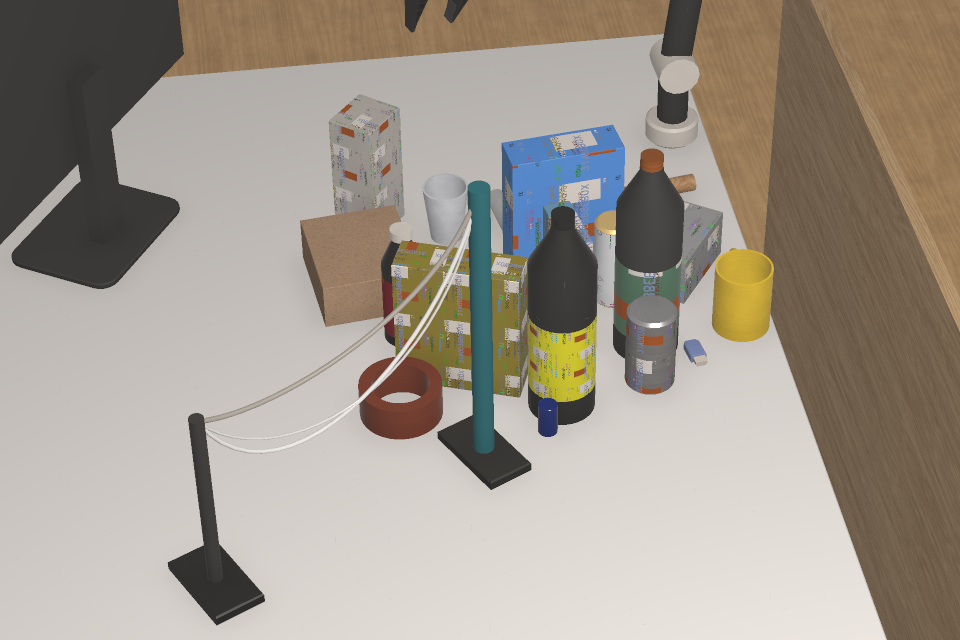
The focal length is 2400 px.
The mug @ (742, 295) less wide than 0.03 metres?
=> no
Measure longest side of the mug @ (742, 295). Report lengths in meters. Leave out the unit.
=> 0.13
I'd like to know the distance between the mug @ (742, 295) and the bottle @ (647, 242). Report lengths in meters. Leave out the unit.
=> 0.19
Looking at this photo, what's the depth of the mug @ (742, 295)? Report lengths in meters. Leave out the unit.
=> 3.19
